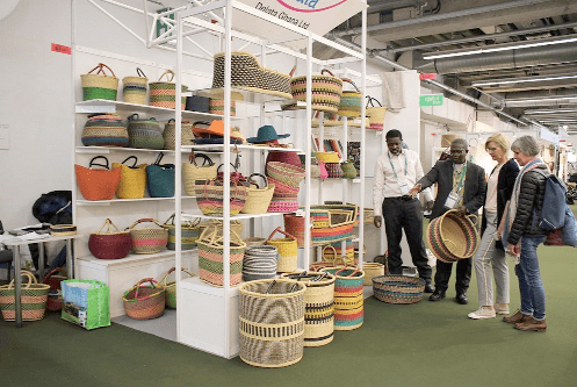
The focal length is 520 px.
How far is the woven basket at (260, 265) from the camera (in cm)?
399.0
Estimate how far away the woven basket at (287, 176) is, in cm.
426.6
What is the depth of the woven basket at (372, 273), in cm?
588.7
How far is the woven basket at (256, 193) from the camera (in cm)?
397.9
